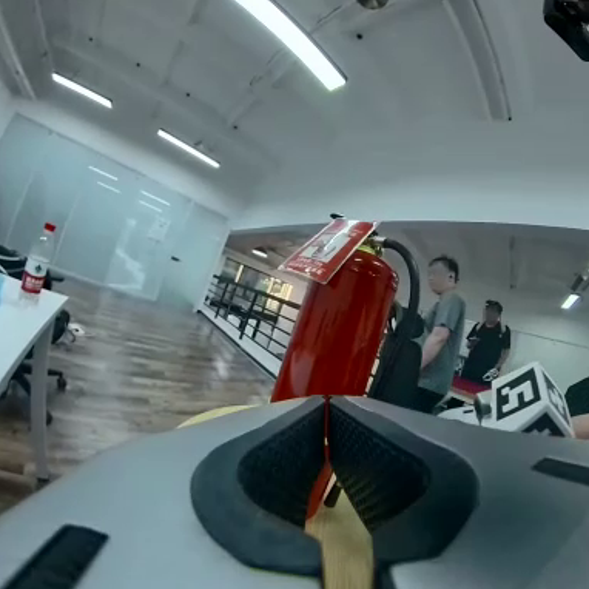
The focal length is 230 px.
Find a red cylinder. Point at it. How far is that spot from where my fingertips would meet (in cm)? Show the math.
Where the fingertips would meet: pixel (341, 390), depth ~ 11.0 cm
Red cylinder: pixel (335, 339), depth ~ 29.6 cm
Ahead = object depth - fingertip depth = 29.6 - 11.0 = 18.6 cm
Right of the fingertips ~ 0.5 cm
Down from the fingertips ~ 2.0 cm
Distance = sqrt(ahead**2 + right**2 + down**2) = sqrt(18.6**2 + 0.5**2 + 2.0**2) = 18.7 cm
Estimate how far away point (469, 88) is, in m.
1.783
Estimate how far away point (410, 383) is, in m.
0.987
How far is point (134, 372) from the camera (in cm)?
159.7
